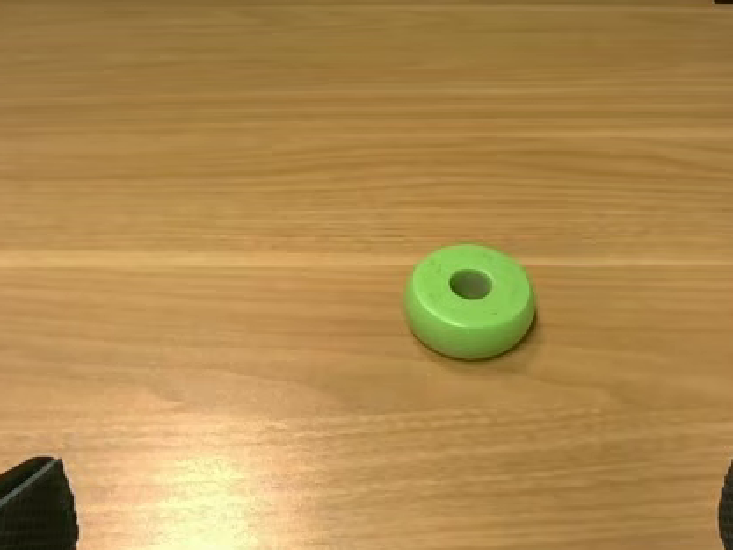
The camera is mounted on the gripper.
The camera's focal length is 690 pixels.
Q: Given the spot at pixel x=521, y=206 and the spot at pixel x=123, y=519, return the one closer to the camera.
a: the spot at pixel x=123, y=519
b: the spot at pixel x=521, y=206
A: a
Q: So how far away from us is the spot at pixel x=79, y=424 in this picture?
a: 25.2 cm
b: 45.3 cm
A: a
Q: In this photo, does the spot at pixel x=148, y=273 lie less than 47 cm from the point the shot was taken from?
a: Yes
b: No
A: a
